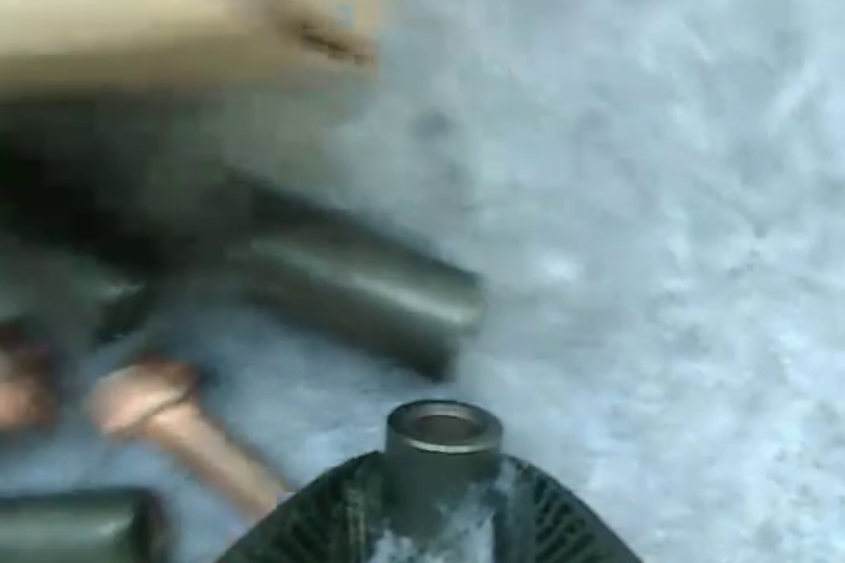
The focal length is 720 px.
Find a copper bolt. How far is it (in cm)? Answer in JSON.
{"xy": [147, 401], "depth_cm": 11.5}
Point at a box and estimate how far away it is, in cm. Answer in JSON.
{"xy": [36, 23], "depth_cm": 5.8}
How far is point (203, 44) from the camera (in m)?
0.060
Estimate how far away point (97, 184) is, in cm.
11.7
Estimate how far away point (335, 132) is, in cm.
11.1
